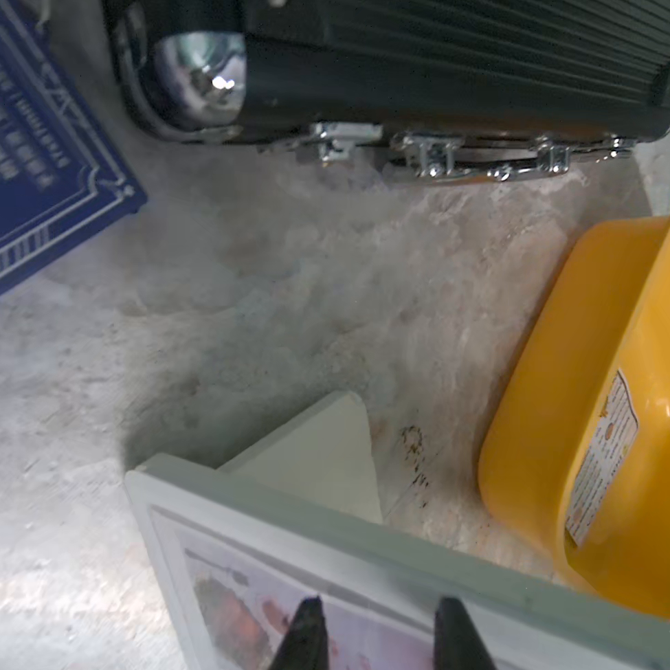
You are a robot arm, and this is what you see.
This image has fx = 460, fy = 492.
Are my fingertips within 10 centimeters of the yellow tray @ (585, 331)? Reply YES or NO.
NO
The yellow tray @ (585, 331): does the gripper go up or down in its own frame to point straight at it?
down
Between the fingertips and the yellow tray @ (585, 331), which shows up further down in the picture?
the fingertips
